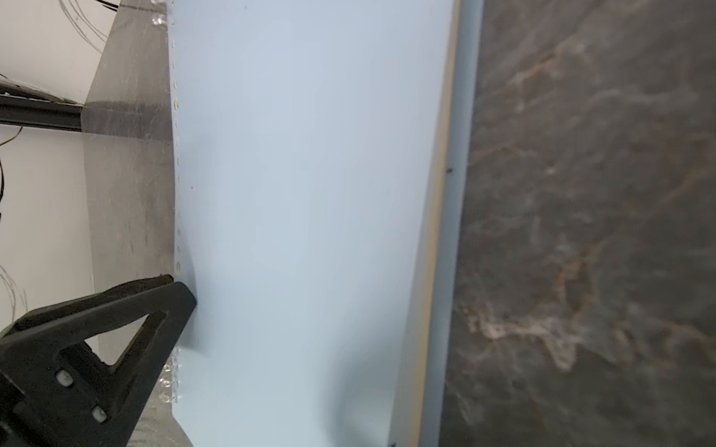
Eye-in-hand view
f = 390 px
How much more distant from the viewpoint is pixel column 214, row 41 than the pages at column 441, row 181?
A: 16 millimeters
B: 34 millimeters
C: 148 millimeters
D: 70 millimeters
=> D
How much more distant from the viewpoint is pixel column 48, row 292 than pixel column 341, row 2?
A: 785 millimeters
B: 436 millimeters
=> B
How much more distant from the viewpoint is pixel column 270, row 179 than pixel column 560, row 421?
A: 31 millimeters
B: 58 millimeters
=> B
